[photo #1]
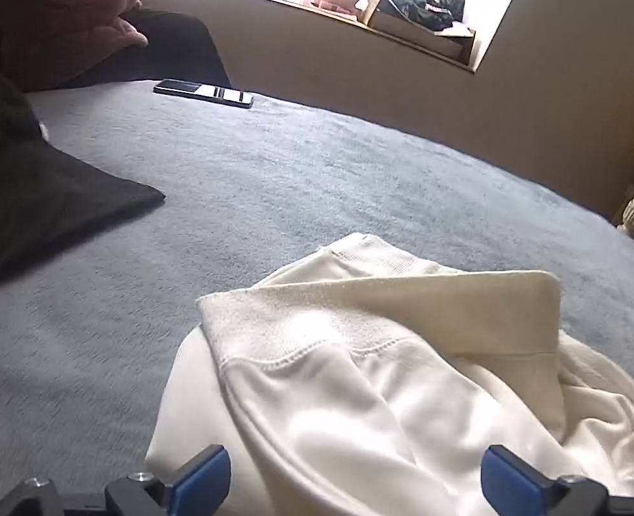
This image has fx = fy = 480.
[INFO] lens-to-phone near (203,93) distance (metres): 0.776
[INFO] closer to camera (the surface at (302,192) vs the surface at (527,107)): surface at (302,192)
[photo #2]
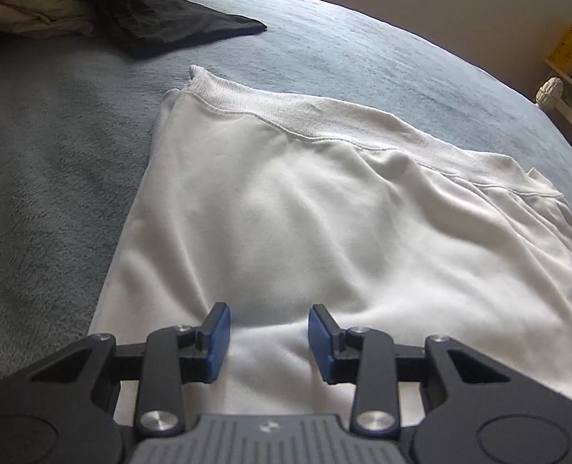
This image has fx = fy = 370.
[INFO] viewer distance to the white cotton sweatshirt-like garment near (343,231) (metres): 0.208
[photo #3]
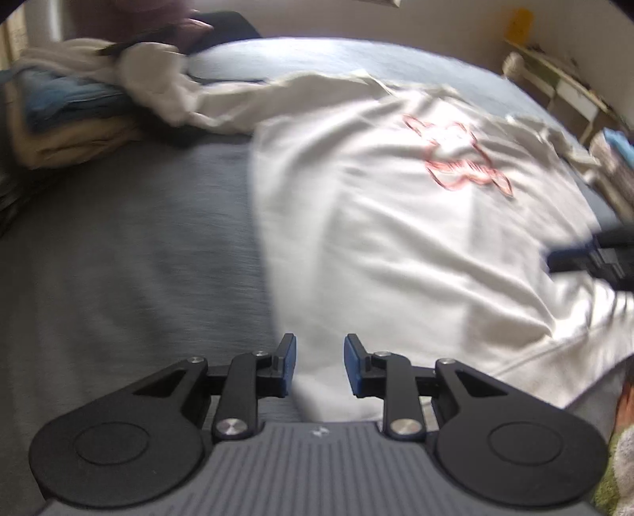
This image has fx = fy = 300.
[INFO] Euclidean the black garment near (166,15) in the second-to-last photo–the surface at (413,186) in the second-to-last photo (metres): 0.349
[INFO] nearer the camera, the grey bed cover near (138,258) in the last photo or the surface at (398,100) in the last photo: grey bed cover near (138,258) in the last photo
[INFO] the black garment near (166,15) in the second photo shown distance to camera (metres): 0.373
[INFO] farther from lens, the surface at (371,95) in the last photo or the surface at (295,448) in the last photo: surface at (371,95) in the last photo
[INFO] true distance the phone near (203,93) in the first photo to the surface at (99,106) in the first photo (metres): 0.200
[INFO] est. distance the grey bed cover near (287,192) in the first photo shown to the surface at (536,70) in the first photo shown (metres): 1.365
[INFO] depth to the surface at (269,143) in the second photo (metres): 0.239
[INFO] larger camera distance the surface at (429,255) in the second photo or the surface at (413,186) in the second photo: surface at (413,186) in the second photo
